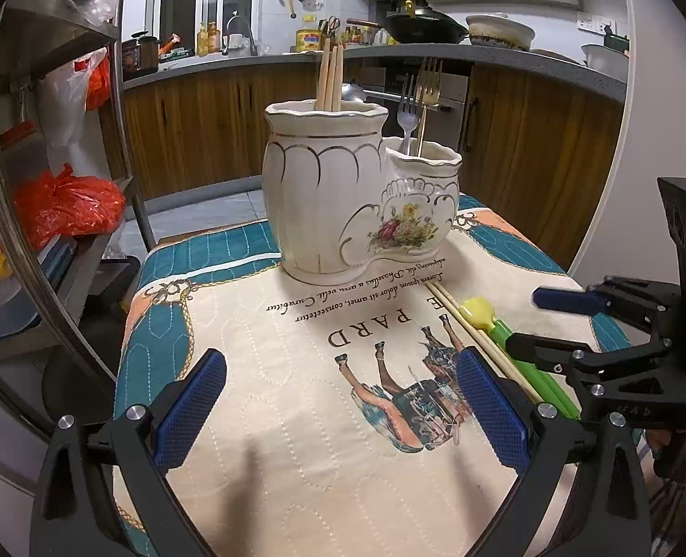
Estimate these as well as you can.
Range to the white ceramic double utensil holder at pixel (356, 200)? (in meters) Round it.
0.18 m
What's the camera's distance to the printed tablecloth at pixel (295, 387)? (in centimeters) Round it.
16 cm
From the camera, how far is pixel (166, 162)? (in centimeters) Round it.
123 cm
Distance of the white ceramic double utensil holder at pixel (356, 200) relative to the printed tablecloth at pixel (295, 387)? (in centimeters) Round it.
12 cm
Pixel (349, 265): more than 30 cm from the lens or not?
no
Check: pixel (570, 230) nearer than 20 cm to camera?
no
